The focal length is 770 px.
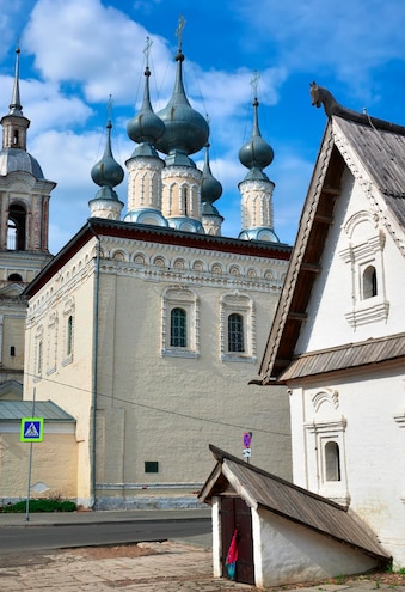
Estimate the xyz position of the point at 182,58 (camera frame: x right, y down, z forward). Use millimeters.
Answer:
(-968, -11320, 36582)

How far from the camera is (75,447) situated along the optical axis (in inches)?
1069

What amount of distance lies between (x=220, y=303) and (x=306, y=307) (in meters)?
16.9

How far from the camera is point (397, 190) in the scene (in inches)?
392

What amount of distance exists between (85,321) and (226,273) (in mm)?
5743

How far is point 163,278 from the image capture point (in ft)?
91.7

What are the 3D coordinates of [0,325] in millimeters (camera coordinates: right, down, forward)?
(-11300, 1670, 42987)

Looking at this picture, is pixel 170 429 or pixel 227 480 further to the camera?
pixel 170 429

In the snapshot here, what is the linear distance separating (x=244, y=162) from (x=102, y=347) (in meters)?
16.7

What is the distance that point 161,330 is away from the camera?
90.1 feet

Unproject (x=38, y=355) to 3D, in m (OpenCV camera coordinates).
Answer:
(-7.57, 2.76, 35.55)

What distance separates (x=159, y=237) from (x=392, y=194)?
1854cm

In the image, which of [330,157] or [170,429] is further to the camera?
[170,429]

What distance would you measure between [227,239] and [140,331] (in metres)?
5.15

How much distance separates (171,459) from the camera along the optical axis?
26772mm

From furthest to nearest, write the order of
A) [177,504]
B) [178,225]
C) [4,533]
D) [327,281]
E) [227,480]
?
[178,225] > [177,504] > [4,533] > [327,281] > [227,480]

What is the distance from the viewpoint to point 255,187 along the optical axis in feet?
126

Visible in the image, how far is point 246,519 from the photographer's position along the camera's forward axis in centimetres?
954

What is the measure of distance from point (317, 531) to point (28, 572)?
4475mm

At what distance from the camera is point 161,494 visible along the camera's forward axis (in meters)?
26.2

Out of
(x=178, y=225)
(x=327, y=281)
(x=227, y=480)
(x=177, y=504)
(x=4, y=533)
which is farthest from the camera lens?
(x=178, y=225)

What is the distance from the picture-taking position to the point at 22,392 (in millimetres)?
40136
